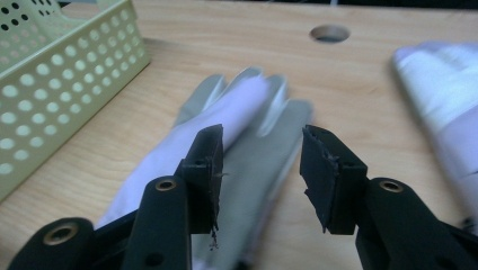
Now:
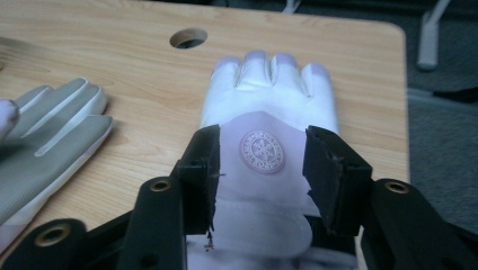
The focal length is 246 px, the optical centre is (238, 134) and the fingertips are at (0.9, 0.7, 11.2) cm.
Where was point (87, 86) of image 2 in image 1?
[264, 75]
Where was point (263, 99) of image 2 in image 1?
out of view
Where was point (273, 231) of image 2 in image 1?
out of view
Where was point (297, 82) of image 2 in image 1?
out of view
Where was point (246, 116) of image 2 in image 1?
out of view
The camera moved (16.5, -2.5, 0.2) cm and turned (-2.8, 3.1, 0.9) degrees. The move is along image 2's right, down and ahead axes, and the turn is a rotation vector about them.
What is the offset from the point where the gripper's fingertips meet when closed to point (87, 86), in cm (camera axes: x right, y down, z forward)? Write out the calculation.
Same point in image 1: (264, 75)
Lens distortion: small
With the camera's turn undone = (264, 75) rotated by (2.8, -3.1, -0.9) degrees = (250, 62)
Parallax in x = 250 − 87 = 163 px
Pixels from centre = 250 − 238 = 12 px
Depth = (focal length × move right − pixels from centre × move ahead) ÷ parallax = (246 × 16.5 − 12 × 0.2) ÷ 163 = (4059 − 2.4) ÷ 163 = 4056.6 ÷ 163 = 24.9 cm
Right of the camera ≈ -15.5 cm
Down from the camera ≈ -5.0 cm
Offset = (right, down, depth) − fingertips = (-15.5, -5.0, 24.9) − (0.9, 0.7, 11.2) = (-16.4, -5.7, 13.7) cm
Would the fingertips close on that exact spot? no
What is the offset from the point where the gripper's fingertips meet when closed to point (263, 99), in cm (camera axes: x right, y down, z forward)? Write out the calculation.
Same point in image 1: out of view, so can't triangulate
Depth by eye ≈ 18.2 cm
Right of the camera = (x − centre x) × depth ÷ focal length = (263 − 238) × 18.2 ÷ 246 = 1.8 cm
Down from the camera = (y − centre y) × depth ÷ focal length = (99 − 134) × 18.2 ÷ 246 = -2.6 cm
Offset = (right, down, depth) − fingertips = (1.8, -2.6, 18.2) − (0.9, 0.7, 11.2) = (0.9, -3.3, 7.0) cm
Would the fingertips close on that exact spot? no
